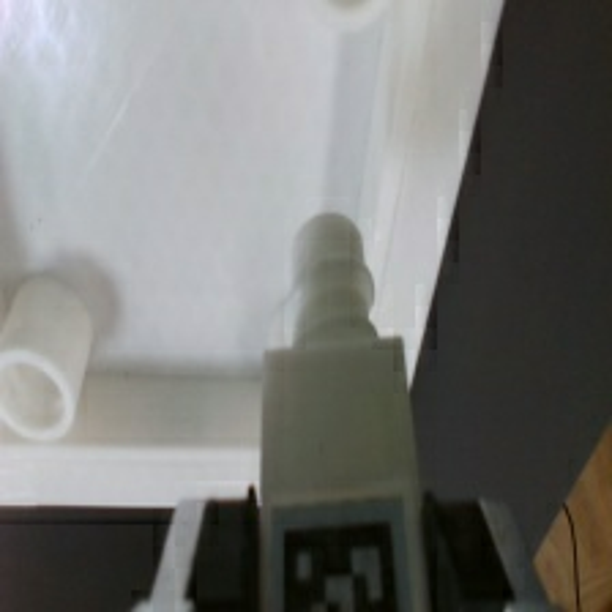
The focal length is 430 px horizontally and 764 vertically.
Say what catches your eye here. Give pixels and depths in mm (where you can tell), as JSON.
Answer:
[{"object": "tray floor", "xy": [192, 137], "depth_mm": 166}, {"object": "short round stub", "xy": [50, 356], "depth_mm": 174}, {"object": "leg", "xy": [334, 411]}]

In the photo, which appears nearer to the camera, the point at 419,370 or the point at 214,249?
the point at 214,249

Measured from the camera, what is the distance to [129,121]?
0.162 meters

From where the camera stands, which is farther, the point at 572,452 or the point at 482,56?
the point at 572,452

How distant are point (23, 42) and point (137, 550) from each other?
0.645 ft

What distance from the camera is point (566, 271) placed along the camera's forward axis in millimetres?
210

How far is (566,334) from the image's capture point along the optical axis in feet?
0.746

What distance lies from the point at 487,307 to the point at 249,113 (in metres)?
0.129

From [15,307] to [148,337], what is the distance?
2.09 inches

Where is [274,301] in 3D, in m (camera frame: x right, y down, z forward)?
(-0.017, 0.000, 0.201)

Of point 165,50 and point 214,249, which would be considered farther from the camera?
point 214,249

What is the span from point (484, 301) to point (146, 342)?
16.5 centimetres

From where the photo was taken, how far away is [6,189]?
0.168 metres

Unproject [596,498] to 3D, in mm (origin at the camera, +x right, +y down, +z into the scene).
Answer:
(1210, 469, 1824)

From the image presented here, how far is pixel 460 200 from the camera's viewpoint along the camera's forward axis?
18.8 centimetres

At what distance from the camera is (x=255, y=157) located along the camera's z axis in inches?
6.74

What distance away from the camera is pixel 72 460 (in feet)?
0.640

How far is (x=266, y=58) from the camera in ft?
0.511
